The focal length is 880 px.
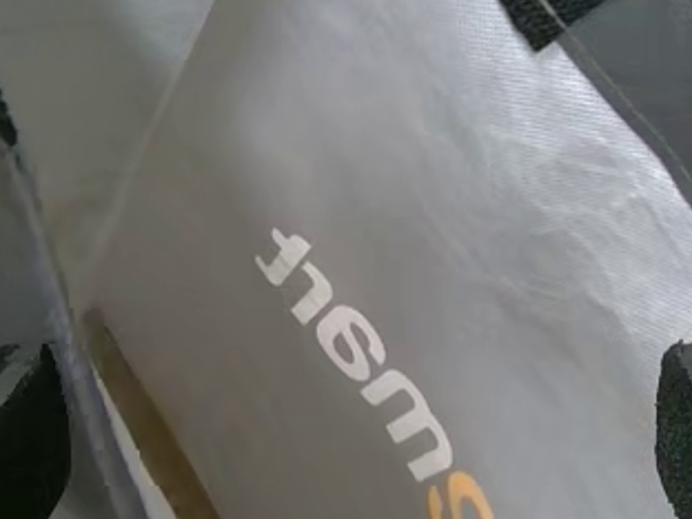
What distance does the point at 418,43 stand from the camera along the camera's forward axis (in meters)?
0.218

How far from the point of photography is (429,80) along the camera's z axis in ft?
0.718

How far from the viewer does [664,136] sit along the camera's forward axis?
0.192 metres

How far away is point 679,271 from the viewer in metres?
0.196

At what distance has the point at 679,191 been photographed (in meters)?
0.193

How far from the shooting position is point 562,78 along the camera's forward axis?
0.200m

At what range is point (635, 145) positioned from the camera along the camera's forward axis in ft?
0.644

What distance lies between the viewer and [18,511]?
0.339ft

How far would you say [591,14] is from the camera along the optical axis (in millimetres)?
191
